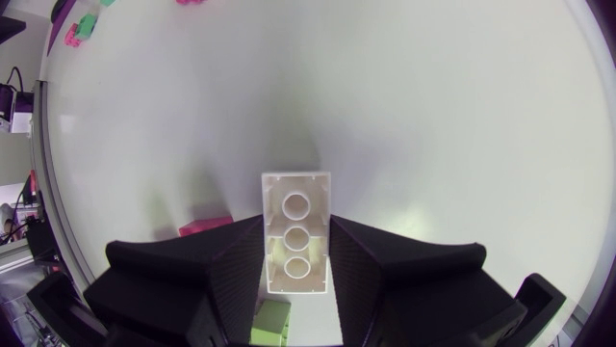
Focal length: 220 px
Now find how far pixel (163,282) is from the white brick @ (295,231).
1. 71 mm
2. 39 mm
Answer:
1. 71 mm
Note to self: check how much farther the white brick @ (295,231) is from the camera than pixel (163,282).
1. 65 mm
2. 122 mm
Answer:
1. 65 mm
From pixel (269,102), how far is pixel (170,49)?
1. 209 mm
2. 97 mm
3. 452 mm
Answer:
2. 97 mm
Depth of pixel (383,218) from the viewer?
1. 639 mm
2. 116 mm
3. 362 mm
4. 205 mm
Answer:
2. 116 mm
